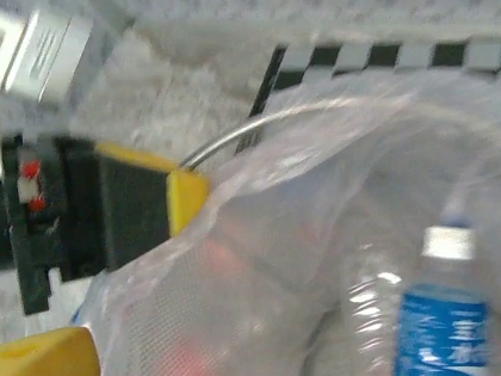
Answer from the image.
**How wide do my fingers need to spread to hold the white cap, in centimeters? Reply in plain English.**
roughly 2.1 cm

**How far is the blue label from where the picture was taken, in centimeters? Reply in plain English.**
Approximately 28.7 cm.

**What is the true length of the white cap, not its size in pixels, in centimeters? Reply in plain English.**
3.2 cm.

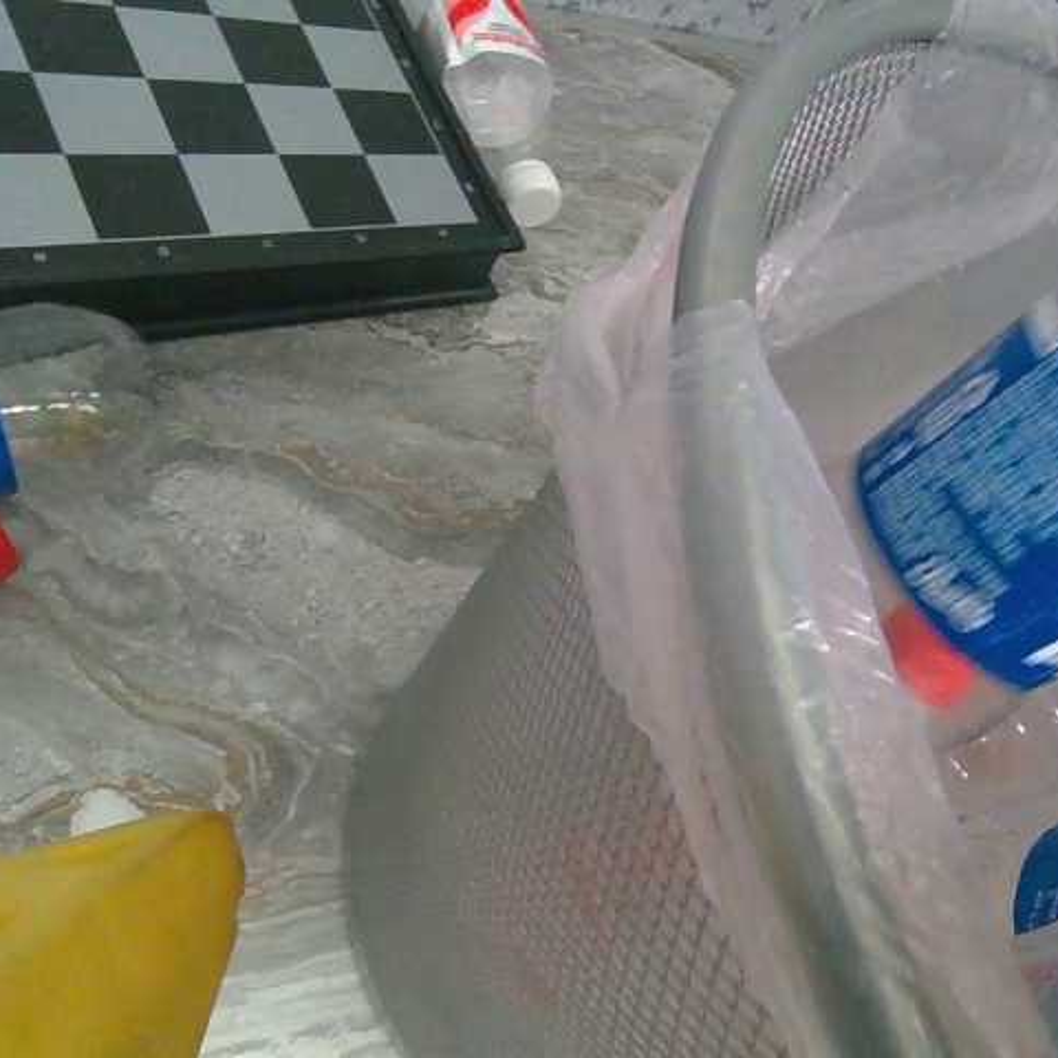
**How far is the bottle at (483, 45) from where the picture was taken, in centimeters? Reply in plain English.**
Approximately 43.4 cm.

